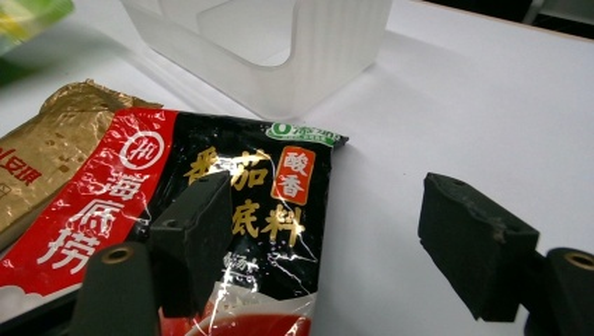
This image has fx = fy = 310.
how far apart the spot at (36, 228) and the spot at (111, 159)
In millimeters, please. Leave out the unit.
51
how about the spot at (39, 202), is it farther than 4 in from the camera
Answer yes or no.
Yes.
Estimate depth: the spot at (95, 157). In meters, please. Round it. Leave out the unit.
0.18
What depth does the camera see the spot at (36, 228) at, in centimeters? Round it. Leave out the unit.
14
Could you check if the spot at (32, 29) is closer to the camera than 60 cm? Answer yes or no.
Yes.
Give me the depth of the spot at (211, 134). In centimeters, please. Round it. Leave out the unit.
17
